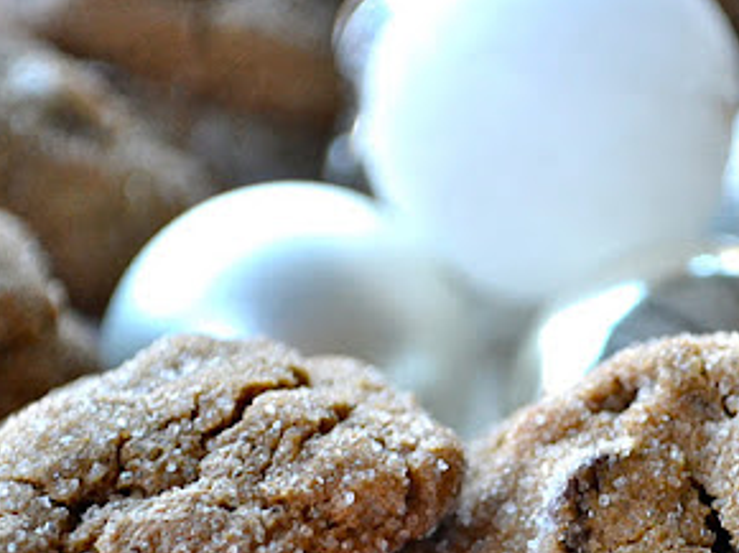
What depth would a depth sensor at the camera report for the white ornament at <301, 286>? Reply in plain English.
The camera depth at the white ornament at <301, 286> is 29.7 cm.
